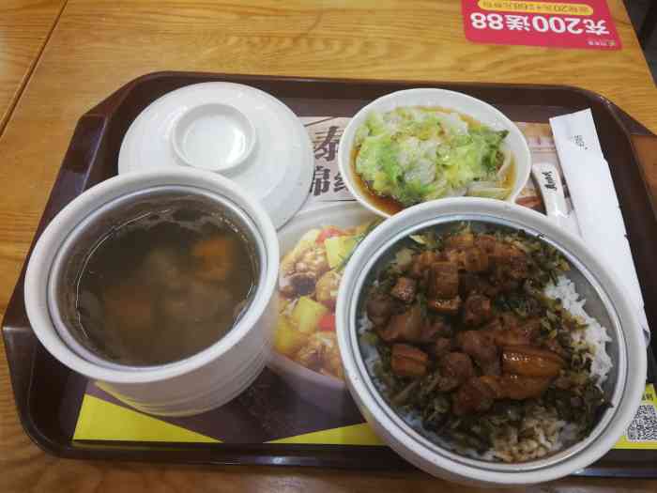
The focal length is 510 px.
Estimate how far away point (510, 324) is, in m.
0.270
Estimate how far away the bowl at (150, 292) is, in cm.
30.5
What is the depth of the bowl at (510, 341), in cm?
30.6
